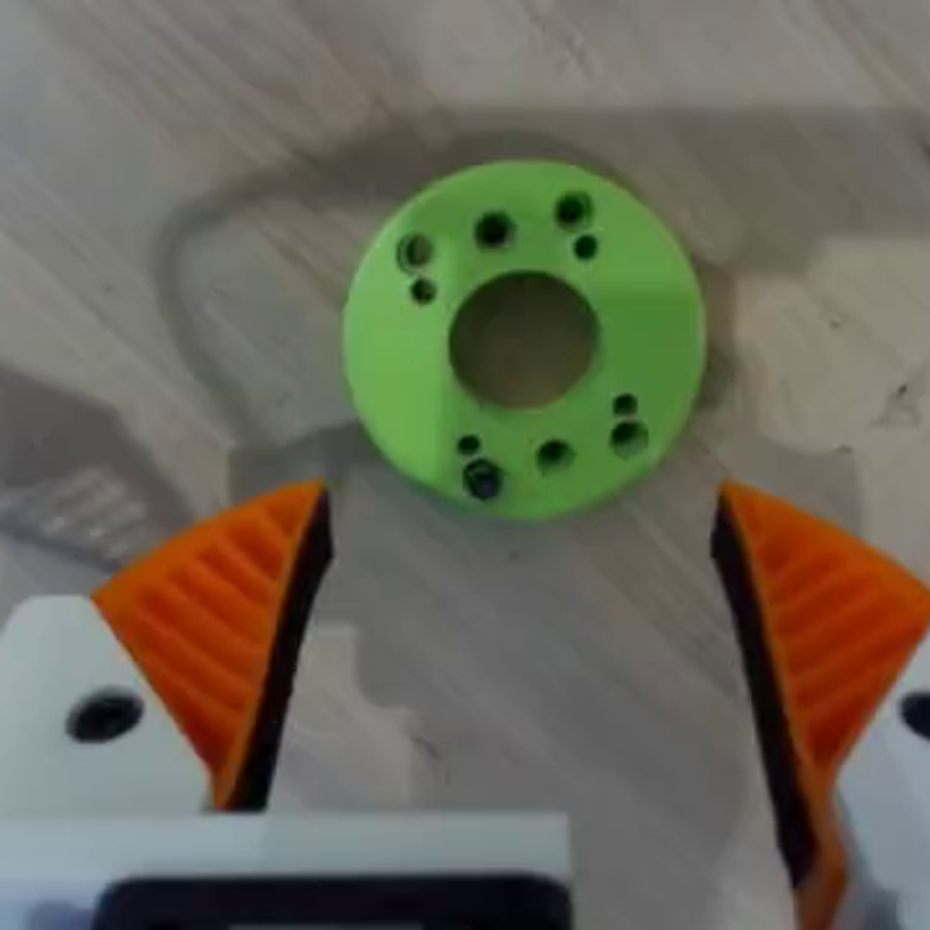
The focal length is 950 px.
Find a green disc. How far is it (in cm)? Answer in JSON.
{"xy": [520, 220], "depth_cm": 22.1}
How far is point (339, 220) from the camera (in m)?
0.239
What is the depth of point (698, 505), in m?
0.264
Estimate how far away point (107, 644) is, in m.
0.158
